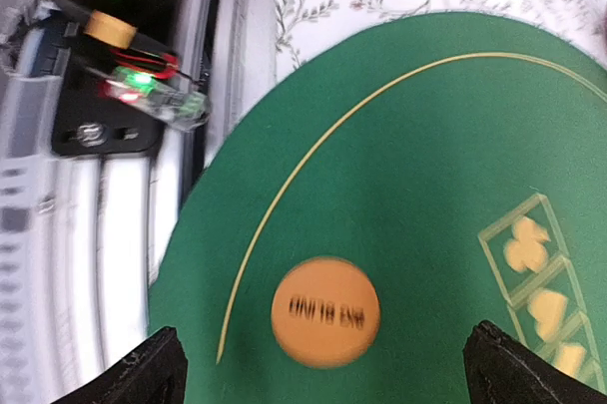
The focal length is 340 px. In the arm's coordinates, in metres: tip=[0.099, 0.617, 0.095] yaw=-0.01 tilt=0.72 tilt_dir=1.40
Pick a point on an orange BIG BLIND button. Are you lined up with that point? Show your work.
Orange BIG BLIND button: pixel (324, 311)
Spot straight below the gripper: (310, 321)
Error right in the image ~ 0.007 m
Error up in the image ~ 0.004 m
Image right, in the arm's axes = (cos(yaw), sin(yaw)) = (cos(-0.01), sin(-0.01)) = (1.000, -0.010)
Image up, in the arm's axes = (-sin(yaw), cos(yaw)) = (0.010, 1.000)
Move = error right * image right + error up * image up = 0.007 * (1.000, -0.010) + 0.004 * (0.010, 1.000) = (0.007, 0.004) m
Goal = tip + move = (0.099, 0.617) + (0.007, 0.004) = (0.106, 0.621) m
Length of the move = sqrt(0.007**2 + 0.004**2) = 0.008 m
Lined up (within 0.02 m)? 0.008 < 0.02, so yes
